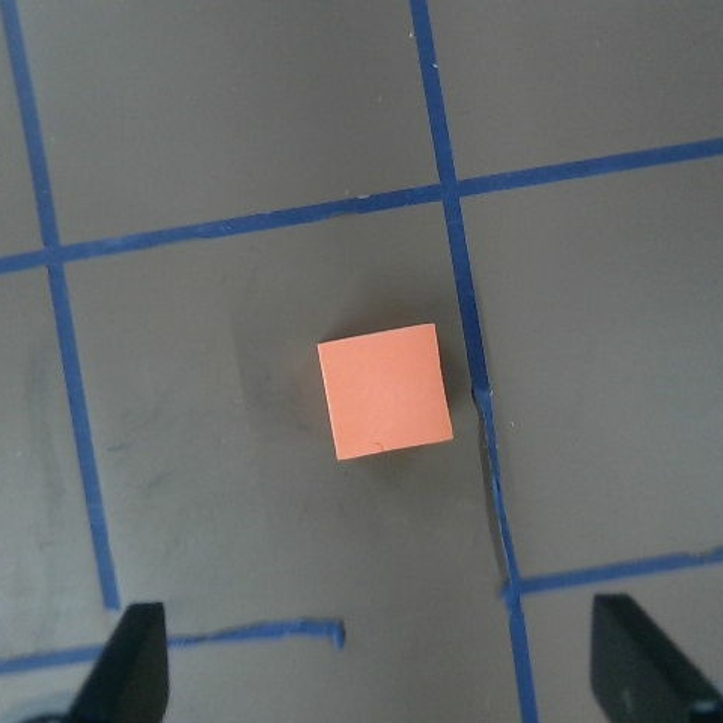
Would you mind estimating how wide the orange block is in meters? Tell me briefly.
Just about 0.061 metres.

